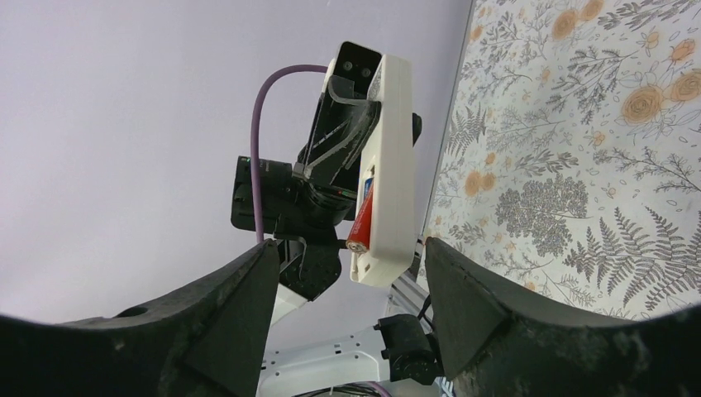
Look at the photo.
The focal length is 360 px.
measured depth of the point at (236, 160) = 718 millimetres
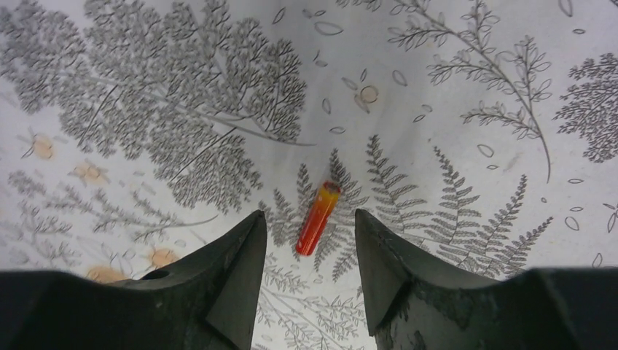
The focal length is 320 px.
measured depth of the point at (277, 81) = 141 millimetres
